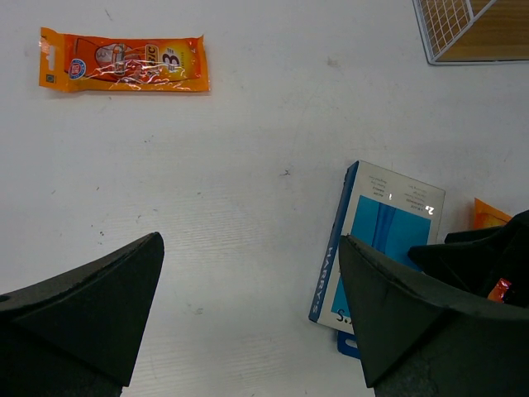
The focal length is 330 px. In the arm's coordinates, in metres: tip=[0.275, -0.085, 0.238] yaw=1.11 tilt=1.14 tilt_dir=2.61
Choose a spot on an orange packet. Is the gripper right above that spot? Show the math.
Orange packet: at (76, 62)
Going straight down, the gripper lands at: (231, 265)
Offset right in the image: about -0.185 m
Offset up in the image: about 0.222 m
Image right, in the arm's axes = (cos(yaw), sin(yaw)) = (cos(1.11), sin(1.11)) = (0.445, 0.896)
Image up, in the arm's axes = (-sin(yaw), cos(yaw)) = (-0.896, 0.445)
Move = offset right * image right + offset up * image up = -0.185 * (0.445, 0.896) + 0.222 * (-0.896, 0.445) = (-0.281, -0.067) m
New position = tip + move = (0.275, -0.085) + (-0.281, -0.067) = (-0.006, -0.152) m
Distance to move = sqrt((-0.281)^2 + (-0.067)^2) = 0.289 m
Lined up (within 0.02 m)? 0.289 >= 0.02, so no
